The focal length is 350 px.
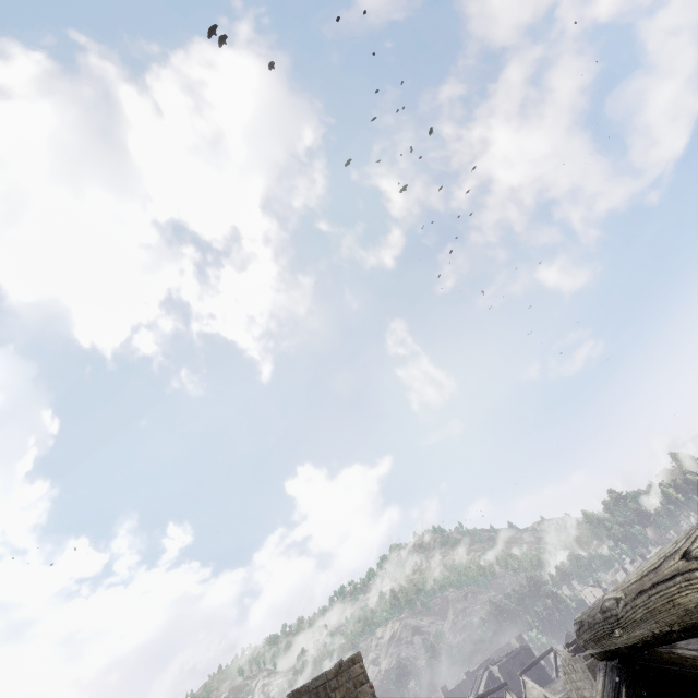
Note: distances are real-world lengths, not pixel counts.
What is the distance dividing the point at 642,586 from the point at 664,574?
366 millimetres

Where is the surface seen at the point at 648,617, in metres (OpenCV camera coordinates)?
(2.16, 1.94, 2.52)

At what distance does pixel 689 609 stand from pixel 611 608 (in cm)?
112

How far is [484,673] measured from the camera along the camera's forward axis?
50656 millimetres

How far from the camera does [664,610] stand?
2320 millimetres

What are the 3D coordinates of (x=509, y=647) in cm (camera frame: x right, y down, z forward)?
(3342, 6196, 7250)

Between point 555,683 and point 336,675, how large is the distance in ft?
110

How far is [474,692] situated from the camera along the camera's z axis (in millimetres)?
49312

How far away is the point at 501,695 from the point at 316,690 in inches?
2002

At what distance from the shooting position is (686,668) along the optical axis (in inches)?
126

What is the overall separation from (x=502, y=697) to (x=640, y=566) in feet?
218

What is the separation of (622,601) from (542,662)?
89062 millimetres

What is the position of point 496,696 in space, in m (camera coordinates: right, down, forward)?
(20.81, 48.93, 49.16)

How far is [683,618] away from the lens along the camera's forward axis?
2.21 m

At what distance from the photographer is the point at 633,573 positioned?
8.88ft

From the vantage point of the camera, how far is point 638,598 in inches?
101

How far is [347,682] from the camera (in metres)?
17.4

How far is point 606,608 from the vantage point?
10.1 feet
